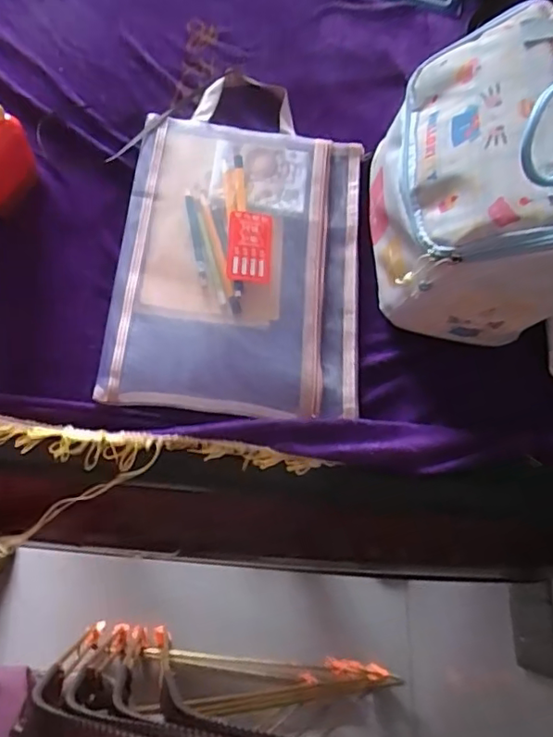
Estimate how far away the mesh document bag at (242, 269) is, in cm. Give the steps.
Endpoints: (227, 74), (227, 414)
Real size ≈ 34.7 cm
Apparent size = 414 − 74 = 340 px
Focal length ≈ 570 px
Distance = focal length × real size / apparent size = 570 × 34.7 / 340 = 58.2 cm
